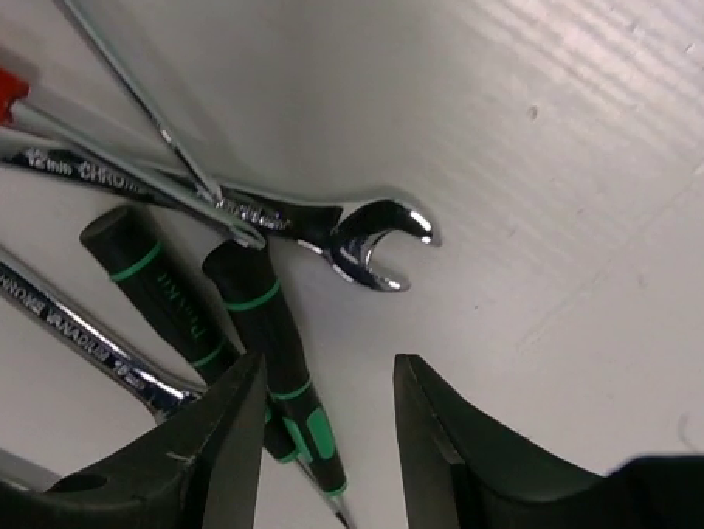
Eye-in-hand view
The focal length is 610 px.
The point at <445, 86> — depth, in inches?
5.7 inches
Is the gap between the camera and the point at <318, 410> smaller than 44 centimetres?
Yep
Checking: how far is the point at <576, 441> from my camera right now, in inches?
7.8 inches
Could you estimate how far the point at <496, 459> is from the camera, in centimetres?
8.2 centimetres
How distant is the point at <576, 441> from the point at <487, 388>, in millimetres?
37 millimetres
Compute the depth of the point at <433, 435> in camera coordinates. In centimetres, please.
9.2 centimetres
